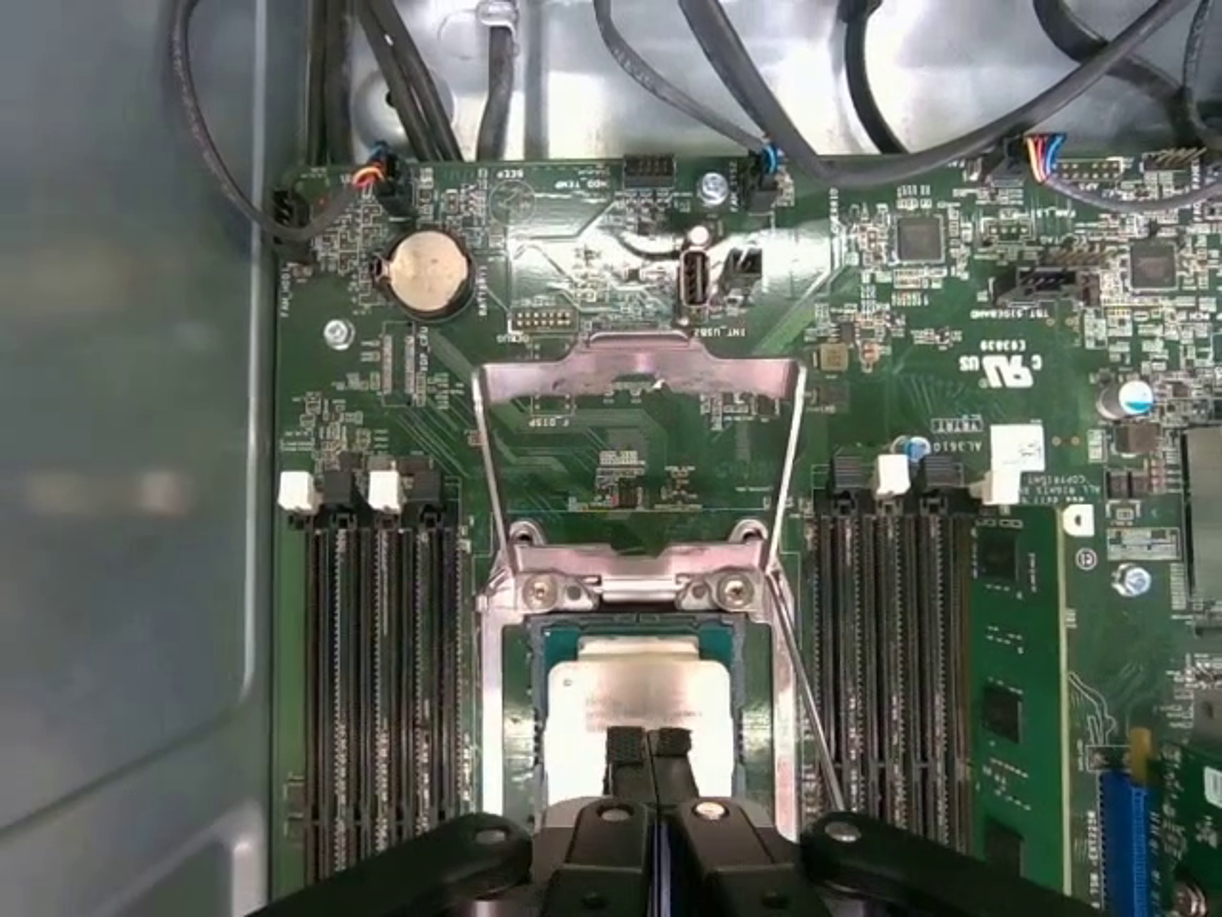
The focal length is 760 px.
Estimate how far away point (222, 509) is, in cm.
17.1
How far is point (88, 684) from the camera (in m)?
0.127
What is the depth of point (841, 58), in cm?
20.5
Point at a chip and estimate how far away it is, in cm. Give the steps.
Pixel: (1152, 258)
Edges: (1154, 241), (1154, 289)
Size in the image = 289 - 241 = 48 px
Physical size ≈ 1.2 cm
Depth = focal length * physical size / size in the image = 760 * 1.2 / 48 = 19.0 cm
